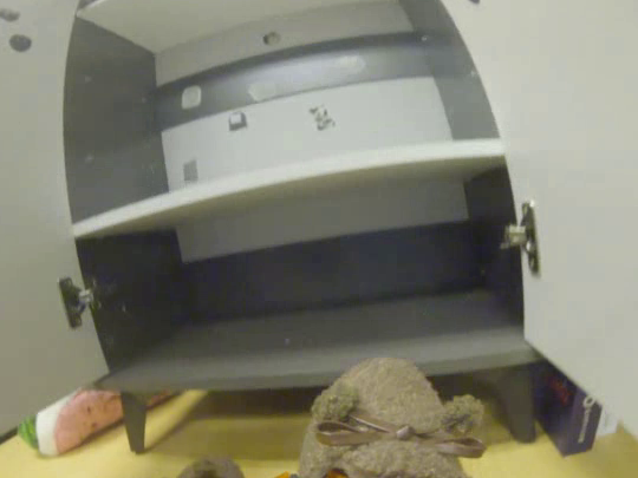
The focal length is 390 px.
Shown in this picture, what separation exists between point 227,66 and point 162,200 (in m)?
0.41

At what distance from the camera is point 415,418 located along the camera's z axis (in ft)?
0.46

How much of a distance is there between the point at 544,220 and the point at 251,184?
25.1 cm

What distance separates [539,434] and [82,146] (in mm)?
682

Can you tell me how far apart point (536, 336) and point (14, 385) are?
1.552ft

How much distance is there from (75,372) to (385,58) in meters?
0.70

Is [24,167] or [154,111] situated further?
[154,111]

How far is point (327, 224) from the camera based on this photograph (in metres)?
0.59

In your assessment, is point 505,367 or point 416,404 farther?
point 505,367

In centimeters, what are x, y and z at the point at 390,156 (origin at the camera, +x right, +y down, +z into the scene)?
(6.0, -8.2, 31.5)

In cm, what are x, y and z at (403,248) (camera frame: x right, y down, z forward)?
(13.1, 1.4, 57.9)

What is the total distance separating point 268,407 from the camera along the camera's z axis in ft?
1.48

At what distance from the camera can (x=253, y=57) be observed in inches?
24.48

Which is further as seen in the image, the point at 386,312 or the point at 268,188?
the point at 386,312

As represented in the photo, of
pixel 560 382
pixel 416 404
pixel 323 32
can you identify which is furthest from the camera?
pixel 323 32

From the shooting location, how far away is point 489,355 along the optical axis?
0.29 meters

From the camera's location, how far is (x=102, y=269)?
1.367 feet

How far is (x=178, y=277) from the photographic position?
1.941 feet

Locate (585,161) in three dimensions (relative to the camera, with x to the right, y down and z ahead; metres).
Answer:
(0.157, -0.064, 0.184)

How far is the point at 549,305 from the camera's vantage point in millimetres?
257

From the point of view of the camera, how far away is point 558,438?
0.27m

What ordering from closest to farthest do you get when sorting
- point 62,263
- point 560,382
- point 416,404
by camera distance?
point 416,404
point 560,382
point 62,263

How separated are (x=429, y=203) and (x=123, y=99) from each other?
0.53m
